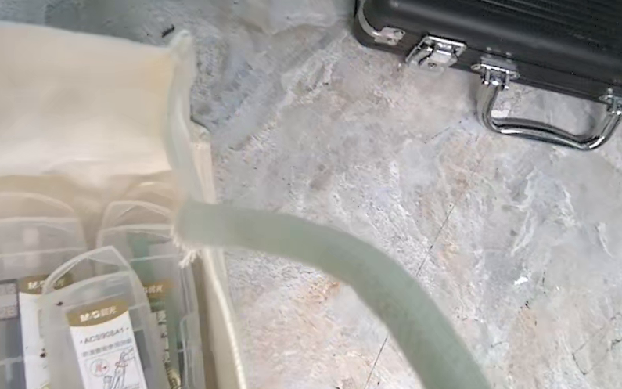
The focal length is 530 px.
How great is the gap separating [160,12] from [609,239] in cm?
35.1

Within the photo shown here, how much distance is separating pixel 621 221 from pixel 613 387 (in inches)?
4.74

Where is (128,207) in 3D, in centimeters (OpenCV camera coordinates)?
(-9.6, 0.7, 31.4)

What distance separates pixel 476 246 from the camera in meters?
0.361

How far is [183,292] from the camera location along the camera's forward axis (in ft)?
0.983

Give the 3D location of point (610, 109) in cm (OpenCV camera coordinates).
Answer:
(22.4, -6.0, 36.2)

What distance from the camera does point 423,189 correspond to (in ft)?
1.183

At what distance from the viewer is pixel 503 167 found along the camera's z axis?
0.372 meters

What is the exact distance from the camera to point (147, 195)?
1.045 feet

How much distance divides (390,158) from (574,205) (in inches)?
5.92

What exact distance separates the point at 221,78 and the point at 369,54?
0.330ft

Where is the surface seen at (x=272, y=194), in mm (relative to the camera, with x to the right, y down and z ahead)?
(-21, 1, 348)

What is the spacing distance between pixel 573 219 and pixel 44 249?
1.130 ft

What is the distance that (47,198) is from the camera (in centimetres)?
31.3

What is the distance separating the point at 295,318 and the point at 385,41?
0.177 meters

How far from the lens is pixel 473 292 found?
1.166 feet

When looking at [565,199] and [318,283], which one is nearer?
[318,283]

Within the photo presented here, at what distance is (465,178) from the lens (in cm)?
36.6

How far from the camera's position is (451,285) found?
0.353 meters

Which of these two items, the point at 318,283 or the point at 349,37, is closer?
the point at 318,283
